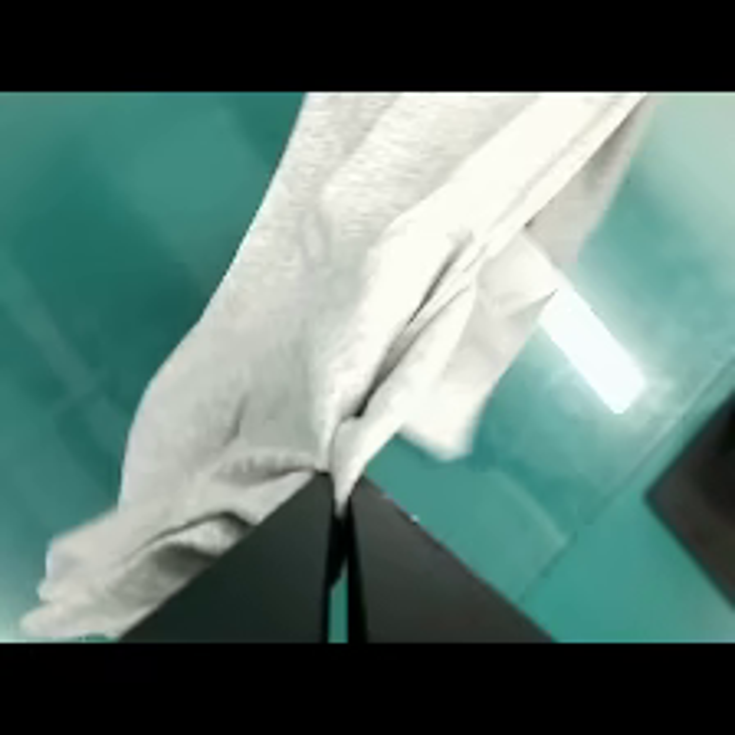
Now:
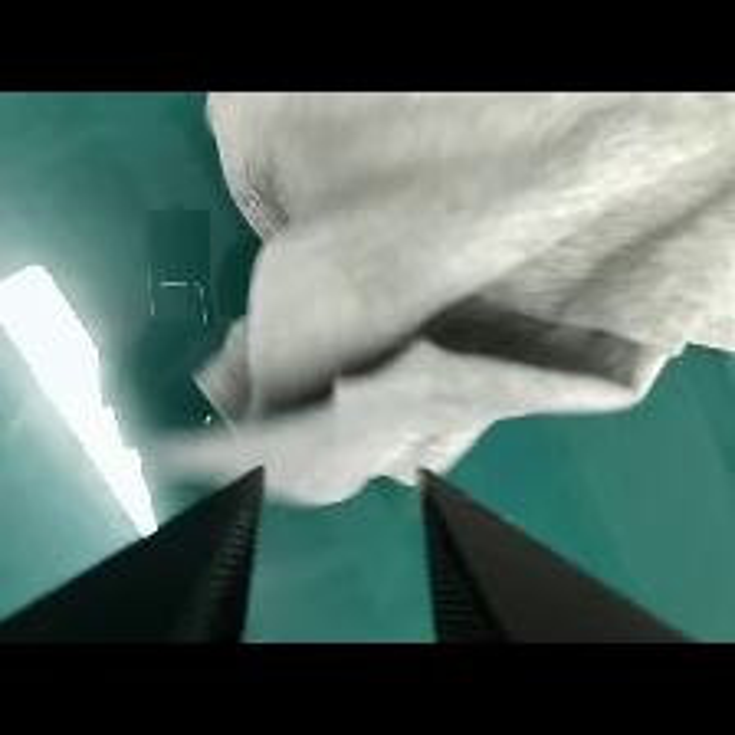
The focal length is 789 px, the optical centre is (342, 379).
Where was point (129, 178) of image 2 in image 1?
out of view
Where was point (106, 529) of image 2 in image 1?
out of view
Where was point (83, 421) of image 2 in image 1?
out of view
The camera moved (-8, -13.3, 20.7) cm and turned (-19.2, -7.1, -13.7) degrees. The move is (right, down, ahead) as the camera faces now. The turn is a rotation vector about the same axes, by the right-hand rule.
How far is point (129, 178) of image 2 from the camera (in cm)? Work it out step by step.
In image 1: out of view, so can't triangulate
Estimated depth ~ 24.6 cm
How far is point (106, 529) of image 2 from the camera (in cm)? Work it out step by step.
In image 1: out of view, so can't triangulate
Estimated depth ~ 26.3 cm
